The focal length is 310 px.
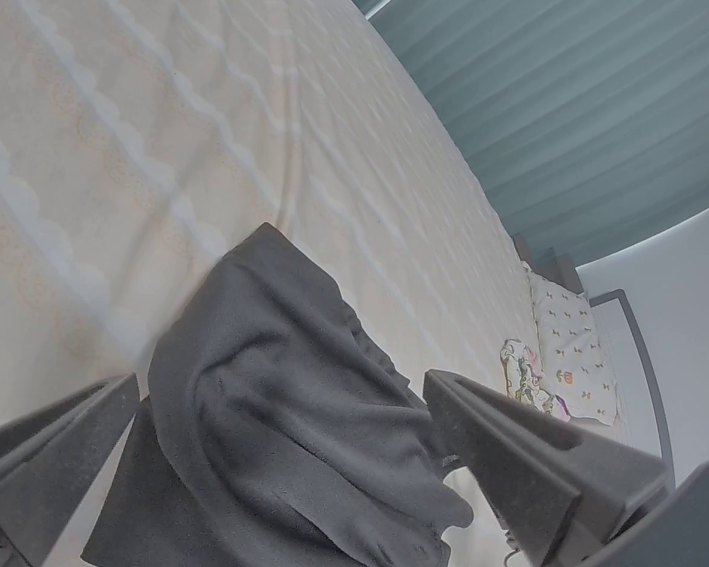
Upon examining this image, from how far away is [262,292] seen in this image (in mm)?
177

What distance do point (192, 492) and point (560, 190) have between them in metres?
1.91

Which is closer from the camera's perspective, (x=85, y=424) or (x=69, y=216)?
(x=85, y=424)

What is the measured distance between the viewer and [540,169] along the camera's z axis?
4.779 feet

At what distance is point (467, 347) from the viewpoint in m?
0.50

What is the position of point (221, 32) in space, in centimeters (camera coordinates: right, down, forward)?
(-12.6, -25.7, 23.2)

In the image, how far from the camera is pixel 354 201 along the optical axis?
33.6 centimetres

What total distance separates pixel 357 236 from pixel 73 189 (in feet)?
0.83

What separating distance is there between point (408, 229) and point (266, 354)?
12.40 inches

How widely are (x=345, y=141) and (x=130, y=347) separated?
0.34 meters

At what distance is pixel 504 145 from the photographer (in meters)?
1.42

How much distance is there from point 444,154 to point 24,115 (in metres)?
0.95

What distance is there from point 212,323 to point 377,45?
102.0 cm

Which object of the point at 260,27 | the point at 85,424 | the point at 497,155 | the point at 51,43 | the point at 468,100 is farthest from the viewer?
the point at 497,155

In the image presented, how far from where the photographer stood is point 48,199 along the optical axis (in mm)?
99

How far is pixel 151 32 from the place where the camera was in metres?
0.16

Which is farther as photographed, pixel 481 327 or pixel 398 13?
pixel 398 13

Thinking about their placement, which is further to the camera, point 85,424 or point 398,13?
point 398,13

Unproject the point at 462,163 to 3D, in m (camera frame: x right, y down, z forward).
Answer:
(0.419, -0.426, 1.105)

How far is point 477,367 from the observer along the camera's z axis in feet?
1.71

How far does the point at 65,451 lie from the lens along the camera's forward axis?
48 millimetres

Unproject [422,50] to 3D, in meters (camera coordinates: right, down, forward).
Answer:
(0.364, -1.028, 1.189)

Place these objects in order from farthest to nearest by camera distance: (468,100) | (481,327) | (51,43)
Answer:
(468,100) > (481,327) > (51,43)
